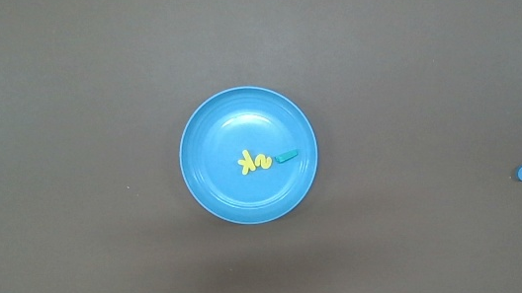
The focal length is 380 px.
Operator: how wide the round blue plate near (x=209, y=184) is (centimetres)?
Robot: 19.8
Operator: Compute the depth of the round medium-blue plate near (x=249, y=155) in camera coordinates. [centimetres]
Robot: 56.5
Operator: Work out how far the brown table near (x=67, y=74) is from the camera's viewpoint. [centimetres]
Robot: 54.4
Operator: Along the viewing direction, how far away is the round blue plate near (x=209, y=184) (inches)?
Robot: 22.4
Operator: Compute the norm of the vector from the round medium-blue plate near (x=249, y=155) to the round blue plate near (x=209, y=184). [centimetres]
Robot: 7.4
